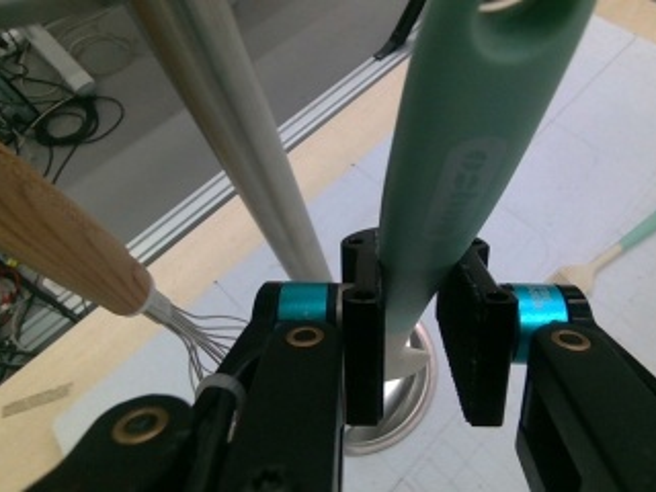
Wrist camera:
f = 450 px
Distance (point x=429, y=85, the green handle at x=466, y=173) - 1.7 cm
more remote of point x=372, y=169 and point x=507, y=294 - point x=372, y=169
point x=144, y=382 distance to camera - 43.4 cm
